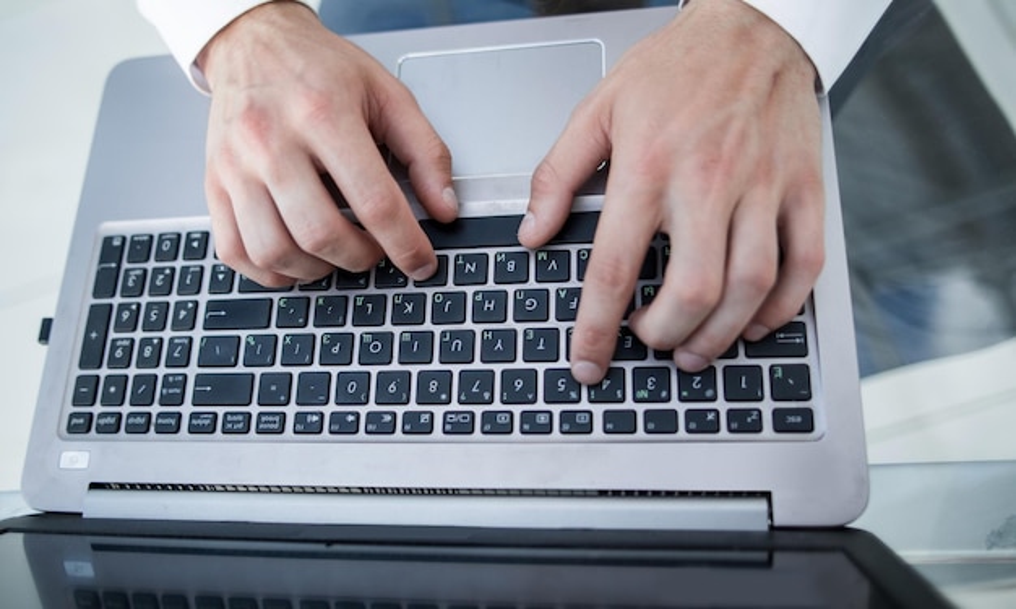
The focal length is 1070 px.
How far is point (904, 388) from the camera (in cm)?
55.1
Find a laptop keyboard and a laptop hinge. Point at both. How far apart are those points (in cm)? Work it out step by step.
Laptop keyboard: pixel (401, 349), depth: about 49.7 cm
Laptop hinge: pixel (440, 509), depth: about 48.1 cm
Offset in the image plane: about 7.4 cm
Depth offset = 49.7 - 48.1 = 1.6 cm
Distance = sqrt(offset in the image plane^2 + depth offset^2) = sqrt(7.4^2 + 1.6^2) = 7.6 cm
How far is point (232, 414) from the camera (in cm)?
50.4
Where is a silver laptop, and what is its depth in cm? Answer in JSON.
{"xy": [419, 353], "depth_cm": 49.5}
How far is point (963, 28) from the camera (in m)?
0.622
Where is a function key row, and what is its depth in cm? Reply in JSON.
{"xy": [450, 421], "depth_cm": 48.3}
